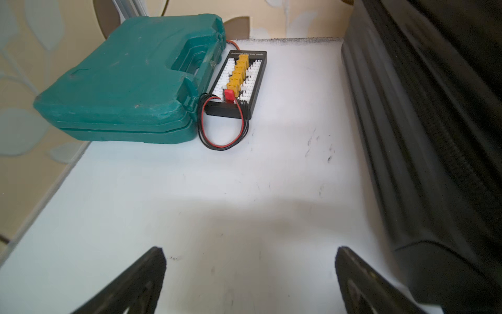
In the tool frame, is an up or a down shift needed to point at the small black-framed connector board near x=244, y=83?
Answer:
up
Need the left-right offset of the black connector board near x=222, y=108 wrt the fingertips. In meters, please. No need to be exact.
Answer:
left by 0.04 meters
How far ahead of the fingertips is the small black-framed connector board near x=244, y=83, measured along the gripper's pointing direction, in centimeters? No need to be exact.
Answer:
21 centimeters
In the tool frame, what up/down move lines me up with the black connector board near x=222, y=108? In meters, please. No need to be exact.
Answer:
up by 0.04 meters
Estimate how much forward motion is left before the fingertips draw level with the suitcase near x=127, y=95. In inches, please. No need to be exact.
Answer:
6 inches
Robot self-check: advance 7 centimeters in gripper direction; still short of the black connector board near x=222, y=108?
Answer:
yes
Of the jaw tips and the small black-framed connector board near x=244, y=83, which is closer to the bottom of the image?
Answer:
the jaw tips
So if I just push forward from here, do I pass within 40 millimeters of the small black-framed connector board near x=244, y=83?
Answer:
no
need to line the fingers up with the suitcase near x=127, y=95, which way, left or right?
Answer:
left
